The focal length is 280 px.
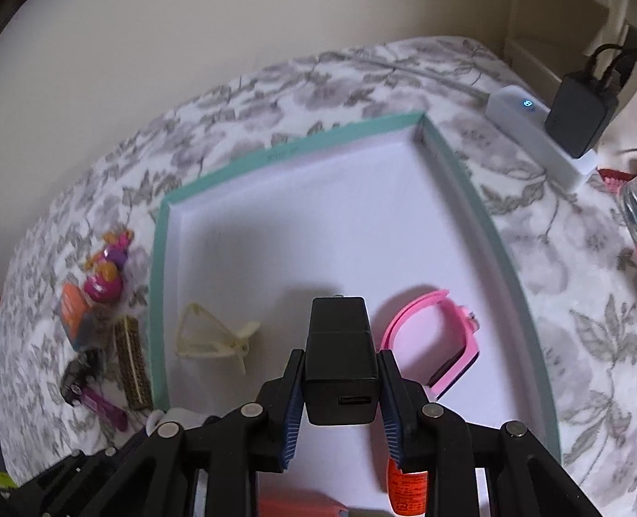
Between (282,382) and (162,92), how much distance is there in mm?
471

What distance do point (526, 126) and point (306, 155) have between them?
19.2 cm

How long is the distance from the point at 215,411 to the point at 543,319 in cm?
22.6

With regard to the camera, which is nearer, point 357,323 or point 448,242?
point 357,323

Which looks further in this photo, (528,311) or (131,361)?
(131,361)

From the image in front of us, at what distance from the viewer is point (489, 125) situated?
20.6 centimetres

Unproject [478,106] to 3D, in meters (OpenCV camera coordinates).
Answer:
(0.154, -0.157, 0.219)

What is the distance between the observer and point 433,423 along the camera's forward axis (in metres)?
0.07

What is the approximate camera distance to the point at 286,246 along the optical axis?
0.20 meters

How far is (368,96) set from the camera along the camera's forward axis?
253mm

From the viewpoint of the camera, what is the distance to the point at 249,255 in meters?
0.20

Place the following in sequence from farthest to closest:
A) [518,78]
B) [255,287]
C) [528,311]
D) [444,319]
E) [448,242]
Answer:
[518,78], [255,287], [448,242], [444,319], [528,311]

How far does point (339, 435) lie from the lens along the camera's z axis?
0.451 ft

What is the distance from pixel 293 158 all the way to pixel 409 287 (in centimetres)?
13.3

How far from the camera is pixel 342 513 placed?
0.11 meters

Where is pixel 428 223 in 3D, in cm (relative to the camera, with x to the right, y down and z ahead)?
(7.3, -2.5, 17.8)

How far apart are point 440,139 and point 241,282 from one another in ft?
0.57

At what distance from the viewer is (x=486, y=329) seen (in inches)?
5.57

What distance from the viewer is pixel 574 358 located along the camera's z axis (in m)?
0.12

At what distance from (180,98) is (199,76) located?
4.9 cm

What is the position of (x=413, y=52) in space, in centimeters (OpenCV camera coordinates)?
(11.7, -27.9, 28.5)

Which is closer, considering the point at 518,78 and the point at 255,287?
the point at 255,287

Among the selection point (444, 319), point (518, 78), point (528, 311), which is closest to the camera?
point (528, 311)
